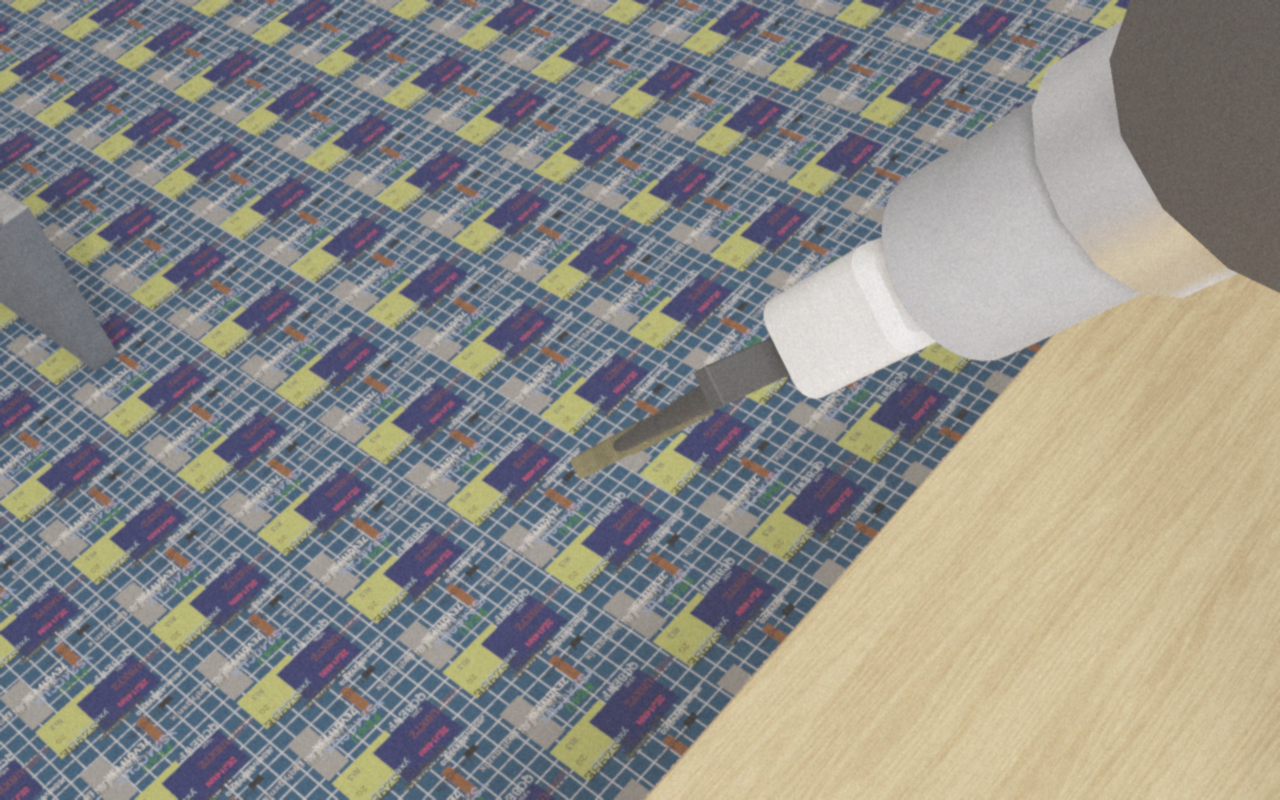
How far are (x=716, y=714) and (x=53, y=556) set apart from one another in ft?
2.68

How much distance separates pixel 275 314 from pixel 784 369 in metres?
1.73

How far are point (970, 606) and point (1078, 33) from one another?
59.17 inches

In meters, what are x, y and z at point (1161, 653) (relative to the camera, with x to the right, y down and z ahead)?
(0.268, 0.130, 0.823)

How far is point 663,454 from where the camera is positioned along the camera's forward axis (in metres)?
1.80

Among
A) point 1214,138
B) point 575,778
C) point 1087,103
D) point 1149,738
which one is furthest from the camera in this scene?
point 575,778

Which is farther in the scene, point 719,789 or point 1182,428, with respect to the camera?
point 1182,428

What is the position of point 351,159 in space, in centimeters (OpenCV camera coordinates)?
(-40.7, -33.9, 225.5)

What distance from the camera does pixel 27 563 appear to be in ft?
6.09

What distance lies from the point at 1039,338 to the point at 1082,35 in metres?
1.92

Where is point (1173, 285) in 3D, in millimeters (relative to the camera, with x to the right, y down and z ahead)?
(112, -24, 337)

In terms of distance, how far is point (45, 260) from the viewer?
1921 millimetres

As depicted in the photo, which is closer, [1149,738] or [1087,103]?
[1087,103]

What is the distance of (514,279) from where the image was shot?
6.679 feet

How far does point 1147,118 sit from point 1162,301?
711mm

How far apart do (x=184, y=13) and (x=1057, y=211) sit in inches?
96.91

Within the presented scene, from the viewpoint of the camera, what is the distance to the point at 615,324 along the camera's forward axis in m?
1.95

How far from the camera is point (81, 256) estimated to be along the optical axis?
7.262 feet

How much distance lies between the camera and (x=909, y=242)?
14.71 inches

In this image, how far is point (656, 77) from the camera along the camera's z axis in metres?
2.26

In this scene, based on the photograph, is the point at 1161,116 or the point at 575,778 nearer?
the point at 1161,116

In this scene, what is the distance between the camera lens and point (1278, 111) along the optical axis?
280 millimetres

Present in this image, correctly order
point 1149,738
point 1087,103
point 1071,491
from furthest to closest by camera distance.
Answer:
point 1071,491 → point 1149,738 → point 1087,103
